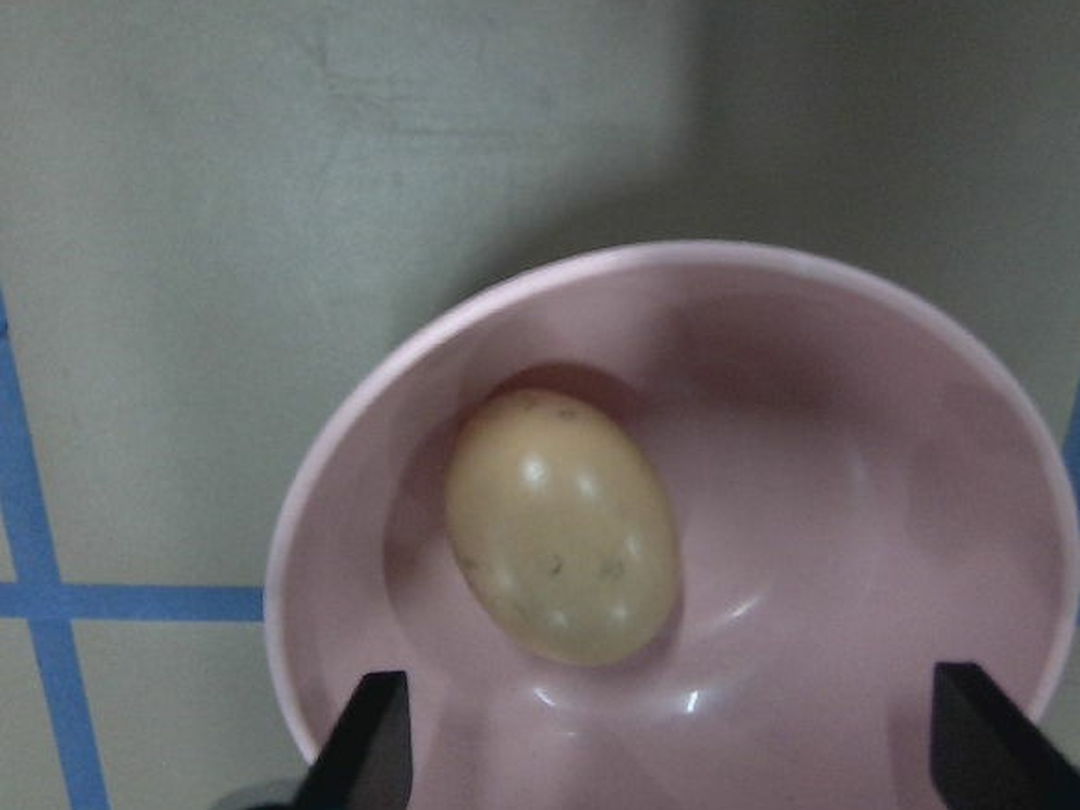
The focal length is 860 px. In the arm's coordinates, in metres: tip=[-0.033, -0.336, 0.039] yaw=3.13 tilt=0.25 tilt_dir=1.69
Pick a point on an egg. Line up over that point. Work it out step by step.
Egg: pixel (561, 520)
Spot straight below the gripper: (643, 560)
Gap right in the image ≈ -0.018 m
Gap up in the image ≈ 0.033 m
Image right, in the arm's axes = (cos(yaw), sin(yaw)) = (cos(3.13), sin(3.13)) = (-1.000, 0.012)
Image up, in the arm's axes = (-sin(yaw), cos(yaw)) = (-0.012, -1.000)
Move = gap right × image right + gap up × image up = -0.018 × (-1.000, 0.012) + 0.033 × (-0.012, -1.000) = (0.018, -0.033) m
Goal = tip + move = (-0.033, -0.336) + (0.018, -0.033) = (-0.015, -0.369) m
Length of the move = √(0.018² + (-0.033)²) = 0.038 m
Lined up before moving (within 0.02 m)? 0.038 ≥ 0.02, so no
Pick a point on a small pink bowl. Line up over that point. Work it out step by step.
Small pink bowl: pixel (864, 478)
Spot straight below the gripper: (643, 560)
Gap right in the image ≈ 0.044 m
Gap up in the image ≈ 0.030 m
Image right, in the arm's axes = (cos(yaw), sin(yaw)) = (cos(3.13), sin(3.13)) = (-1.000, 0.012)
Image up, in the arm's axes = (-sin(yaw), cos(yaw)) = (-0.012, -1.000)
Move = gap right × image right + gap up × image up = 0.044 × (-1.000, 0.012) + 0.030 × (-0.012, -1.000) = (-0.044, -0.029) m
Goal = tip + move = (-0.033, -0.336) + (-0.044, -0.029) = (-0.077, -0.365) m
Length of the move = √((-0.044)² + (-0.029)²) = 0.053 m
Lined up before moving (within 0.02 m)? 0.053 ≥ 0.02, so no
